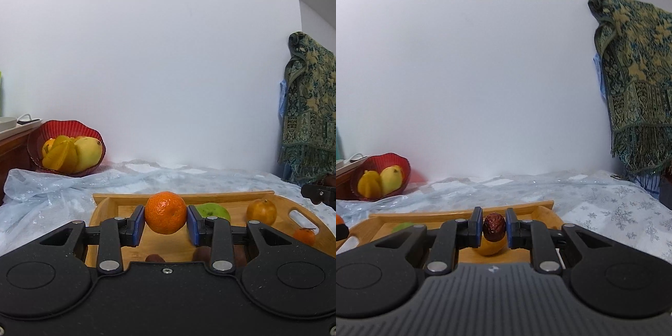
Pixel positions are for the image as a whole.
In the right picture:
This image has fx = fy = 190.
**Question:** Depth reading at the tray at 455,214 (cm)?
**Answer:** 33.5 cm from the camera.

**Question:** Depth reading at the spot at pixel 362,289 (cm)?
**Answer:** Estimated at 3.6 cm.

**Question:** What is the depth value of the pale snowflake cloth at 626,212 (cm)?
**Answer:** 31.2 cm.

**Question:** Now find how far the tray at 455,214 is from the pale snowflake cloth at 626,212. Measure in cm.
**Answer:** Looks like 32.5 cm.

**Question:** Distance of the spot at pixel 512,30 from camera < 80 cm? Answer yes or no.
**Answer:** Yes.

**Question:** What distance is the yellow fruit at 491,248 from the camera at (cm)?
**Answer:** It's 23.1 cm away.

**Question:** So is the wrinkled dark red date at 494,226 further from the camera than 7.6 cm, would you say? Answer yes or no.
**Answer:** Yes.

**Question:** What's the camera depth reading for the spot at pixel 398,199 (cm)?
**Answer:** Maybe 45.1 cm.

